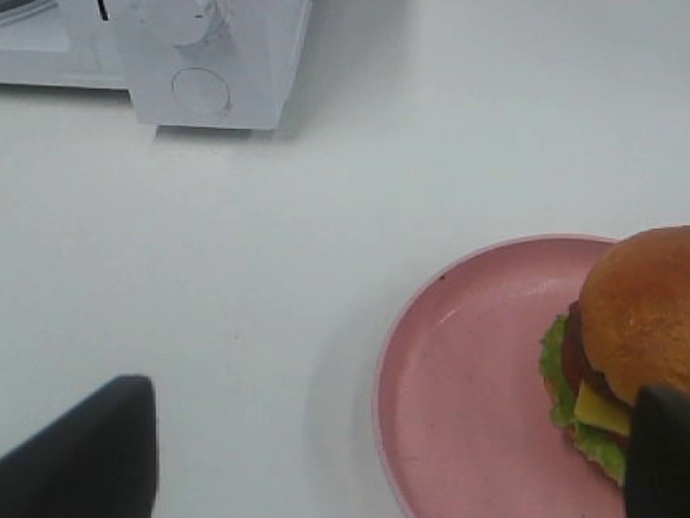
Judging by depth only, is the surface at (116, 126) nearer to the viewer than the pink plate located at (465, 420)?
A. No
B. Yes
A.
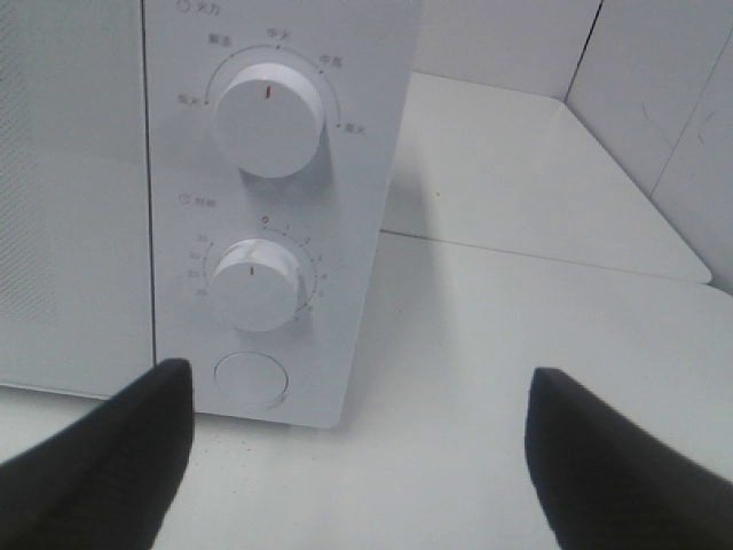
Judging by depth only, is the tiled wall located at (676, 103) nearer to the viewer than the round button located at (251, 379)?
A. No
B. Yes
A.
